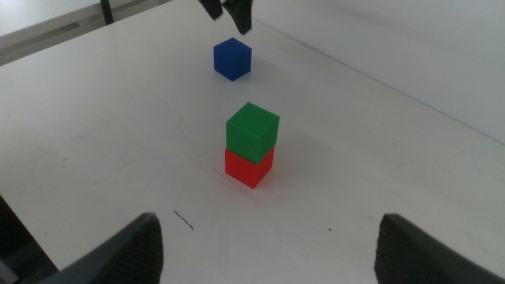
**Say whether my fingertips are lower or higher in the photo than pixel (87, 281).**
higher

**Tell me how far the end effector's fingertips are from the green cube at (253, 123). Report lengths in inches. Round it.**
13 inches

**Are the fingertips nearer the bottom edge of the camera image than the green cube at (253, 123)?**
yes

